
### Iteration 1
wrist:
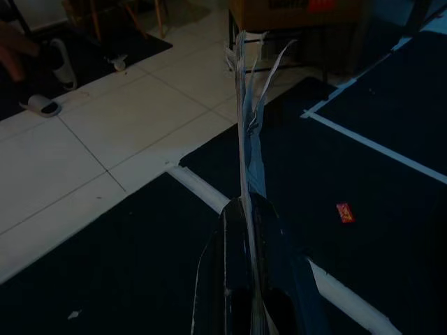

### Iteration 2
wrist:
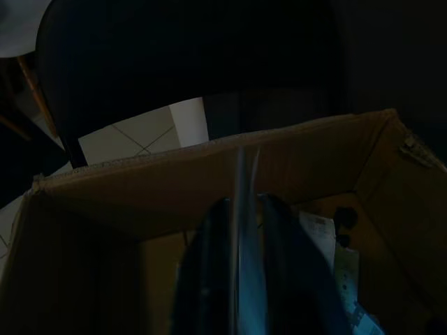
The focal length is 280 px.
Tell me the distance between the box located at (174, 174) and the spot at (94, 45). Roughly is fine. 18 centimetres.
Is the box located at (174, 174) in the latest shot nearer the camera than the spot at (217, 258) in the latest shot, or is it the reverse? The spot at (217, 258) in the latest shot.
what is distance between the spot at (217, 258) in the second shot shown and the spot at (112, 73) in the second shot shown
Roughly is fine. 32 centimetres.
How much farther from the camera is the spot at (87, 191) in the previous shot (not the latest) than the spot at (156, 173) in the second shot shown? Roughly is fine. 74 centimetres.
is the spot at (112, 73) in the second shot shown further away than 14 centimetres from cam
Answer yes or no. Yes.
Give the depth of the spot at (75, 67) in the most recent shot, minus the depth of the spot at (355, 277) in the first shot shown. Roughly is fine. -41 centimetres.
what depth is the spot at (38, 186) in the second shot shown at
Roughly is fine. 27 centimetres.
